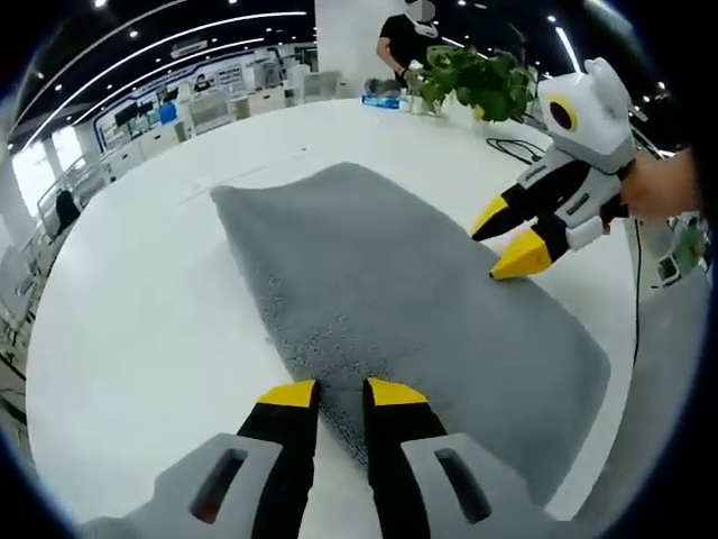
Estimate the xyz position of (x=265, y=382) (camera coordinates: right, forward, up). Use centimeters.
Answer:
(-5.4, 13.1, -6.7)

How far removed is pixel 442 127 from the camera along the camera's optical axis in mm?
549

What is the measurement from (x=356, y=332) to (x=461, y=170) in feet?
1.118

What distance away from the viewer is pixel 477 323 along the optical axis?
137 millimetres

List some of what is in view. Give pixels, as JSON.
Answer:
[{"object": "plant", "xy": [477, 79]}, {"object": "white table", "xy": [146, 303]}]

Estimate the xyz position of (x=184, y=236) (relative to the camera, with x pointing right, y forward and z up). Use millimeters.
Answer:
(-199, 230, 45)

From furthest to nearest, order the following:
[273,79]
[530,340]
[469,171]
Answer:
[273,79] > [469,171] > [530,340]

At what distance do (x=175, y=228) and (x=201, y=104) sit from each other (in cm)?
238.5

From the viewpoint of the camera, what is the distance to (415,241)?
18.6 centimetres

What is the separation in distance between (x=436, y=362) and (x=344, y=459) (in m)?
0.076

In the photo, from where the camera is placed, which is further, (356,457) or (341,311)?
(341,311)

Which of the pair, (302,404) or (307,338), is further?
(307,338)

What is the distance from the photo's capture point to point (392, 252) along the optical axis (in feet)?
0.578

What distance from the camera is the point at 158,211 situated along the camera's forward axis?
279 mm

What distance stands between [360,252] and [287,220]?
0.065m

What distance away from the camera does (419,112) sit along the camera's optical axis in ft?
2.104

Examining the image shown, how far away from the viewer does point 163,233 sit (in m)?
0.240

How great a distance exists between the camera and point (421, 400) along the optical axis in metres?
0.084
